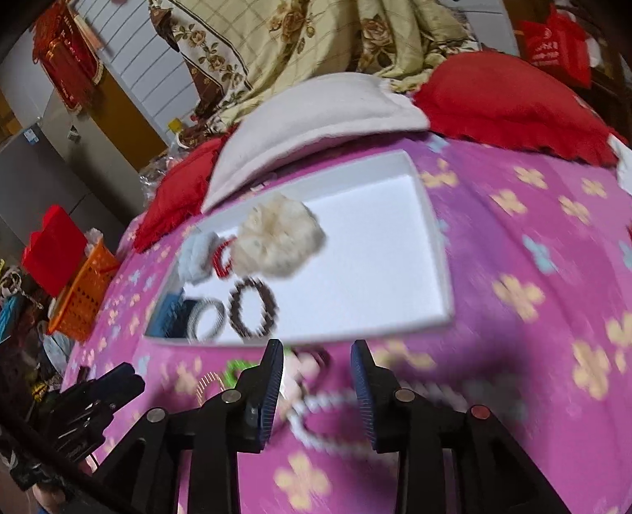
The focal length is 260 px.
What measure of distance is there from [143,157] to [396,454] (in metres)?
1.655

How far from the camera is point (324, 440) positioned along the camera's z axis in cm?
13.7

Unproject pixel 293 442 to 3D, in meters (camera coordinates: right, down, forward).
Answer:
(-0.015, 0.130, 0.145)

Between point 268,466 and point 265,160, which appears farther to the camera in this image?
point 265,160

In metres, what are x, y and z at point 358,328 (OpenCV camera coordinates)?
(0.033, 0.054, 0.185)

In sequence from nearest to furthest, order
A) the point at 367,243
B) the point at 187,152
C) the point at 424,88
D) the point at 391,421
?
the point at 391,421 < the point at 367,243 < the point at 424,88 < the point at 187,152

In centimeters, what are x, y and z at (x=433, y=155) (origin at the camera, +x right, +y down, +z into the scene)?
(14.8, -13.2, 28.1)

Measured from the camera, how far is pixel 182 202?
52.0 cm

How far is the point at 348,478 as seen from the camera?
114 millimetres

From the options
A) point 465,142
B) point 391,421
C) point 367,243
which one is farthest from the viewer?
point 465,142

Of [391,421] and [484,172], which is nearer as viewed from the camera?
[391,421]

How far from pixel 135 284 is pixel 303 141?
1.516ft

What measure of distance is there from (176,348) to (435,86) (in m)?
0.551

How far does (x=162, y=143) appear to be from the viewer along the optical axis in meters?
1.111

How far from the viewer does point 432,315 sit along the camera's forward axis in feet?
0.546

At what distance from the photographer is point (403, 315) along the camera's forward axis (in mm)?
177

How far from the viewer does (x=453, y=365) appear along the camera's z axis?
0.137 meters

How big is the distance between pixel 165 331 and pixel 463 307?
1.013 ft

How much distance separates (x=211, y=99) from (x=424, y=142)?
0.911 m

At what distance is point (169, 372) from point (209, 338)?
0.257 feet

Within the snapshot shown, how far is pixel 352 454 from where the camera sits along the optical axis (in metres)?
0.125

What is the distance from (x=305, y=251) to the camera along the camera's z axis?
0.251 metres

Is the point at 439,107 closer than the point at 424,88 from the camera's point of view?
Yes
